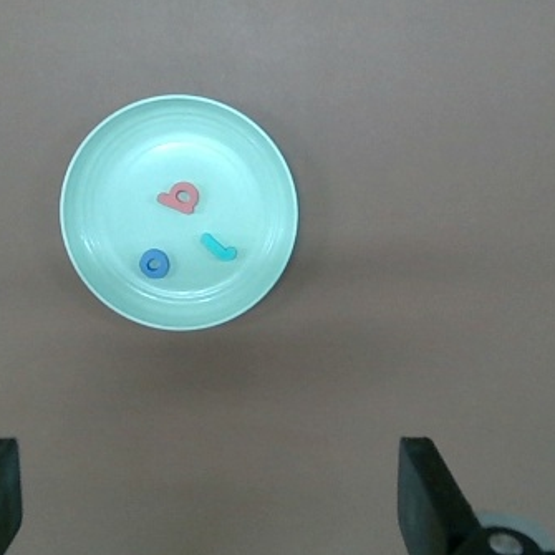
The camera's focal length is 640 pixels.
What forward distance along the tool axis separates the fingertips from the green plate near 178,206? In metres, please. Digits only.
0.389
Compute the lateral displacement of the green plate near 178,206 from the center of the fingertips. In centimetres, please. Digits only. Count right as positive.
-5.3
